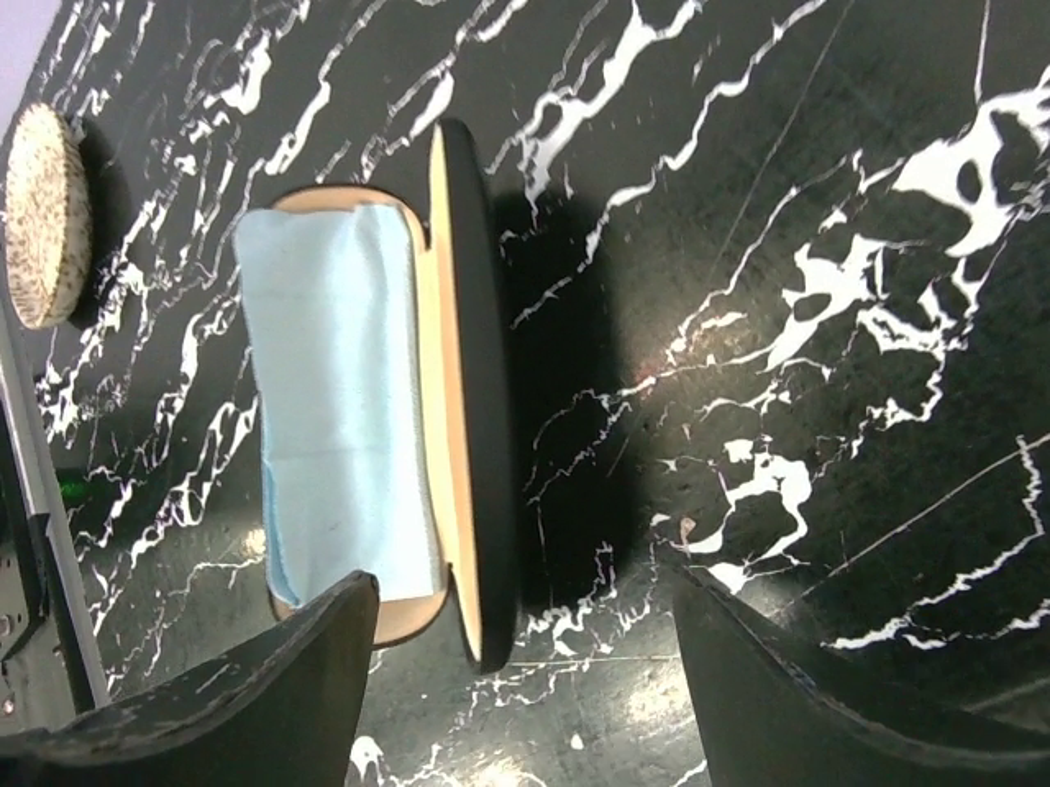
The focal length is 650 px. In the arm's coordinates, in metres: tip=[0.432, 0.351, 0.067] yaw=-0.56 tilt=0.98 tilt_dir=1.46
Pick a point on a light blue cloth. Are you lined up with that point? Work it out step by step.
Light blue cloth: at (325, 277)
Going straight down, the gripper lands at: (618, 461)
Gap right in the image ≈ -0.094 m
Gap up in the image ≈ 0.060 m
Image right, in the arm's axes = (cos(yaw), sin(yaw)) = (cos(-0.56), sin(-0.56)) = (0.847, -0.531)
Image up, in the arm's axes = (-sin(yaw), cos(yaw)) = (0.531, 0.847)
Move = gap right × image right + gap up × image up = -0.094 × (0.847, -0.531) + 0.060 × (0.531, 0.847) = (-0.048, 0.101) m
Goal = tip + move = (0.432, 0.351) + (-0.048, 0.101) = (0.384, 0.452) m
Length of the move = √((-0.048)² + 0.101²) = 0.112 m
Lined up (within 0.02 m)? 0.112 ≥ 0.02, so no
